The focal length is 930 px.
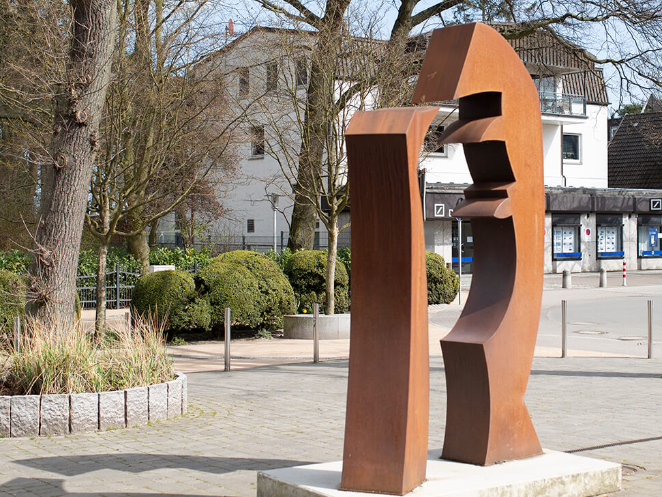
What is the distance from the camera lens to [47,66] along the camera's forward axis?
1259 centimetres

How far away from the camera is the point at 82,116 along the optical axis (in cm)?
1079

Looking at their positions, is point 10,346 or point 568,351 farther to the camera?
point 568,351

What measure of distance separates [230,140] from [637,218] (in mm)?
29961

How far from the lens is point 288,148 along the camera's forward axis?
1933 centimetres

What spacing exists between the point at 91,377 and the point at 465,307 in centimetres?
392

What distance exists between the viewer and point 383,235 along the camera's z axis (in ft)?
19.1

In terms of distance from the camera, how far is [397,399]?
5.77m

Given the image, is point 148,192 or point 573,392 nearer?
point 573,392

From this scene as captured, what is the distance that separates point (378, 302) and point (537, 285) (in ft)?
5.10

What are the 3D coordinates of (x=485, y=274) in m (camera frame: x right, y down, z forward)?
(1.13, 0.19, 6.79)

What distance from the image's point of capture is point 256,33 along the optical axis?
1028 inches

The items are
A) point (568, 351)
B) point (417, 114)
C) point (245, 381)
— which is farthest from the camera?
point (568, 351)

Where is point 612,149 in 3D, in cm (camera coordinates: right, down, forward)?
(1788, -629, 5762)

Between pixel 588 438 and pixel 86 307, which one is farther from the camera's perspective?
pixel 86 307

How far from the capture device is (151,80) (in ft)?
48.5

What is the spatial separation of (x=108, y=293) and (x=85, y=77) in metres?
9.38

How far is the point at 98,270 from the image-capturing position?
15660mm

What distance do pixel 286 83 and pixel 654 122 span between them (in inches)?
1558

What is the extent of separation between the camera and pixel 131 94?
1445cm

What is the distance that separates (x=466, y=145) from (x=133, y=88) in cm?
897

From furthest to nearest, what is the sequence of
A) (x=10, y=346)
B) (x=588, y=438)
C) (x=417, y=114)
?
(x=10, y=346) > (x=588, y=438) > (x=417, y=114)

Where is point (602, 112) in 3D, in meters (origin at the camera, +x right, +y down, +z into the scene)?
(13.98, -6.97, 46.71)
